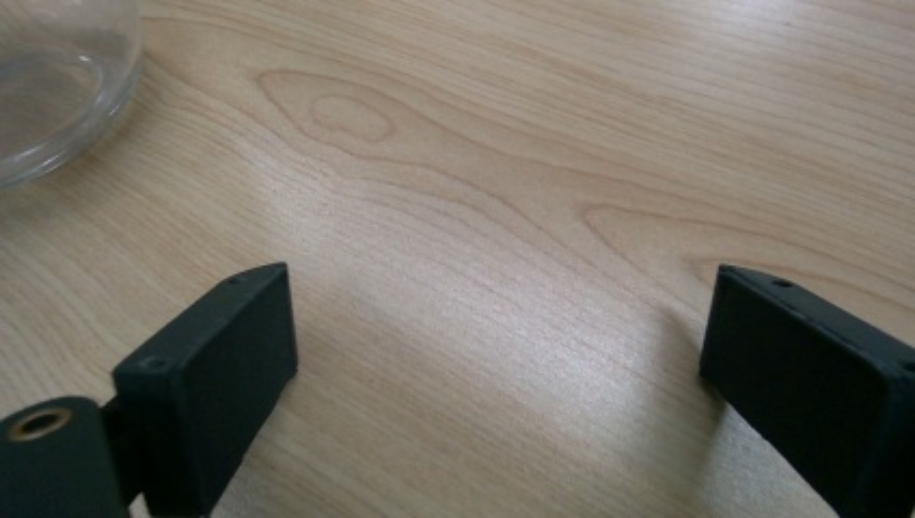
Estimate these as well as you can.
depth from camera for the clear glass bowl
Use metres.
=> About 0.134 meters.
